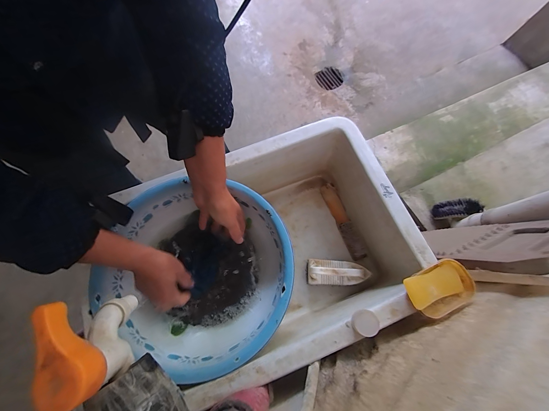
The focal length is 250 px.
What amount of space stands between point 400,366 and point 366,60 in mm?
1768

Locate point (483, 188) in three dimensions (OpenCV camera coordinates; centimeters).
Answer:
(76.8, -6.1, 91.7)

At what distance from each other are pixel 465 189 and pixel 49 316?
1116mm

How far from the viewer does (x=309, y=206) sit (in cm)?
67.8

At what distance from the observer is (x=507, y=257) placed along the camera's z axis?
44.5 cm

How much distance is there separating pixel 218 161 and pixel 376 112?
4.303 feet

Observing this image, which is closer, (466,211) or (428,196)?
(466,211)

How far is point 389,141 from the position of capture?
3.902ft

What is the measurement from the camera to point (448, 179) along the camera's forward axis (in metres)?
0.917

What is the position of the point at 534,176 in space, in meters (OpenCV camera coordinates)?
(0.954, -0.106, 0.918)

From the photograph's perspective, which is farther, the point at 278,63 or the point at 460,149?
the point at 278,63

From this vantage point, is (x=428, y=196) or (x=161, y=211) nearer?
(x=161, y=211)

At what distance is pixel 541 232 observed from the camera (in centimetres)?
48.4

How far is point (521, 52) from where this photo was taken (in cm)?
159.8

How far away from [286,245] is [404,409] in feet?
0.883

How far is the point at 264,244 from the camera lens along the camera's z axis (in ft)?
1.744

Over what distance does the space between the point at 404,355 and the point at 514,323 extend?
13.7cm

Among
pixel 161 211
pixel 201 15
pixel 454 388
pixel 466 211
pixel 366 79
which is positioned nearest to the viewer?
pixel 454 388

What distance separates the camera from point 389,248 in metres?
0.522

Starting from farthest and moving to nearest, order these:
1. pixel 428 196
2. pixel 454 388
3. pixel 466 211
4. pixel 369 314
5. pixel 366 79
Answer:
pixel 366 79 > pixel 428 196 > pixel 466 211 > pixel 369 314 > pixel 454 388

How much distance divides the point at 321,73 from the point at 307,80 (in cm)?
14.0

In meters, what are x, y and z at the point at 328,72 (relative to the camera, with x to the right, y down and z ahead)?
(0.348, -0.857, 1.603)

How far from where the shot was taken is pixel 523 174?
0.924 m
